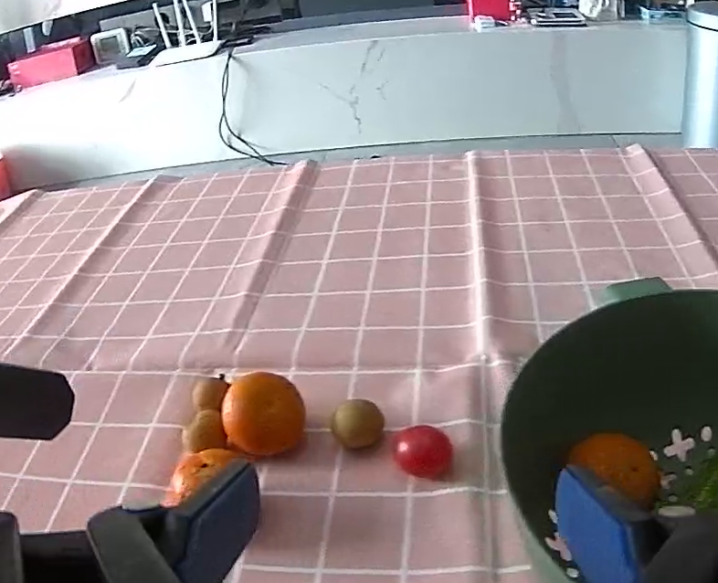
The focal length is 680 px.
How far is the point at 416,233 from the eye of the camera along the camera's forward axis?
1.806 ft

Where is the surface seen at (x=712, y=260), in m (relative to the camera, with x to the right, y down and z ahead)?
(0.259, -0.024, 0.457)

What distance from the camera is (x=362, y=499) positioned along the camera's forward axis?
0.33 m

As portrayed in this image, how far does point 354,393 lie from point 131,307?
21.3 cm

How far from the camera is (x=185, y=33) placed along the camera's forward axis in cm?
192.1

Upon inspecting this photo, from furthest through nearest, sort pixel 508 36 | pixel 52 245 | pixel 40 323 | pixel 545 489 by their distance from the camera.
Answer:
1. pixel 508 36
2. pixel 52 245
3. pixel 40 323
4. pixel 545 489

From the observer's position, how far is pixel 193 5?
1.91 metres

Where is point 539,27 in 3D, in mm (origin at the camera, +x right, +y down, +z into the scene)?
(463, -696, 1663)

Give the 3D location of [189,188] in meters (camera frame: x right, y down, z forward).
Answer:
(-0.178, -0.107, 0.697)

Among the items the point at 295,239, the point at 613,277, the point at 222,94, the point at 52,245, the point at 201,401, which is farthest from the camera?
the point at 222,94

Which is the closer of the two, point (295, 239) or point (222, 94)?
point (295, 239)

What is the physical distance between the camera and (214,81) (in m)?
1.80

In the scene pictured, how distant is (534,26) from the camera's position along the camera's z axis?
166.5 cm

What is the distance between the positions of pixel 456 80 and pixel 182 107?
75.9 centimetres

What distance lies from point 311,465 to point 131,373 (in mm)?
155

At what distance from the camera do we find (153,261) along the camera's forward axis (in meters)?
0.57

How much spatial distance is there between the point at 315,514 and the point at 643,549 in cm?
25.2

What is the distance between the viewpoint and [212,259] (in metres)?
0.56

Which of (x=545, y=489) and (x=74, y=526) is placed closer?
(x=545, y=489)

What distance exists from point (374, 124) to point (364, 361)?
1.49 meters

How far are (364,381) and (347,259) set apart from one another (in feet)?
0.49

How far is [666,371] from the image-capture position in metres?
0.31

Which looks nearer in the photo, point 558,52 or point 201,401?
point 201,401
